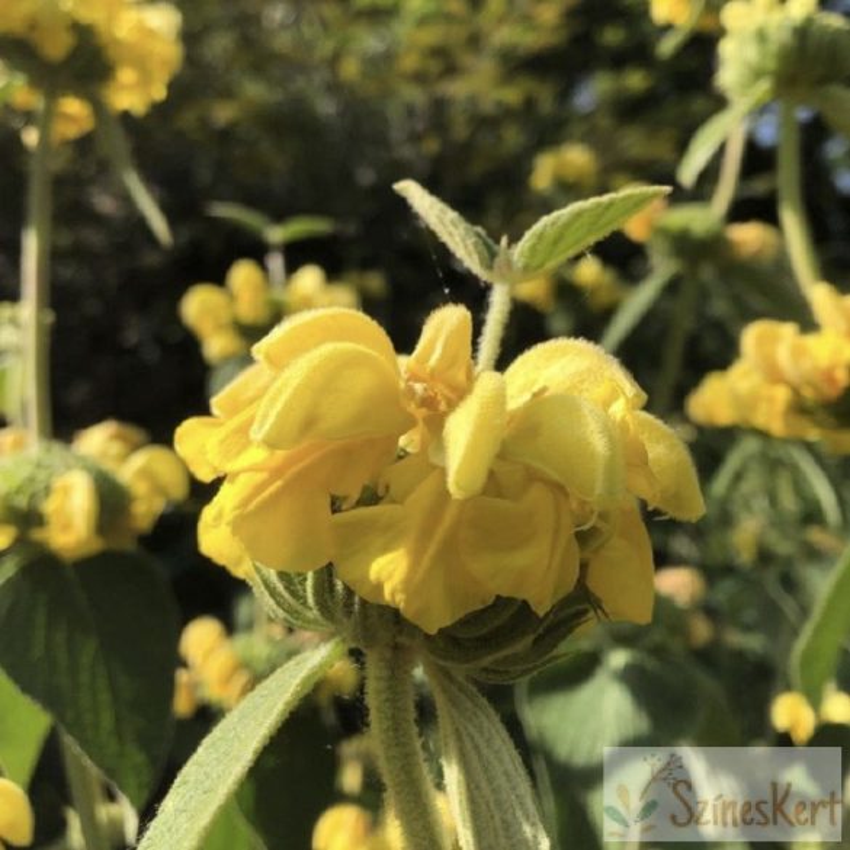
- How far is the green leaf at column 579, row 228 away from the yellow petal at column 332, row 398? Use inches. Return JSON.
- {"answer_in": 1.8}
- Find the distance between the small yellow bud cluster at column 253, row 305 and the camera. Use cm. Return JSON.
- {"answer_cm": 79.3}
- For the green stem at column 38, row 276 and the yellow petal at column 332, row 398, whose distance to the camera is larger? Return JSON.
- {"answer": "green stem"}
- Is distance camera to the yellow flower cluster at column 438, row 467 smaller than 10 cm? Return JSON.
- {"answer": false}
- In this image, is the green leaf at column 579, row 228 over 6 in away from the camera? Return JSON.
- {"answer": true}
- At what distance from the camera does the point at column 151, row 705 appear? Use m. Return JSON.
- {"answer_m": 0.439}
